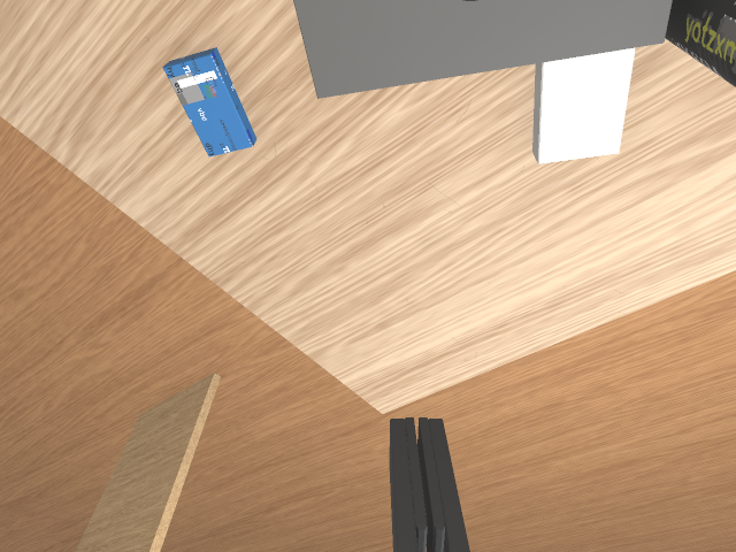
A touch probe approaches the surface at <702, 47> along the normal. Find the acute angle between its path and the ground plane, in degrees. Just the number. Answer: 0
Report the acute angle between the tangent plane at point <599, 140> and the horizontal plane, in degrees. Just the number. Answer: 0
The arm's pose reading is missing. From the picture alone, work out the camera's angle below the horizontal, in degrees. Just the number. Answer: 49
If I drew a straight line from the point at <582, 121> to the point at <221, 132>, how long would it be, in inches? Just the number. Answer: 9.7
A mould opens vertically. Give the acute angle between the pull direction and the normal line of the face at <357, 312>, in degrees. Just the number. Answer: 0
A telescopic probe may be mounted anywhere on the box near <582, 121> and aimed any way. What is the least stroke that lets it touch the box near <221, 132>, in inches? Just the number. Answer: 7.9
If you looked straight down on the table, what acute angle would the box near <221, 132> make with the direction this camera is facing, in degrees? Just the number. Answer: 19
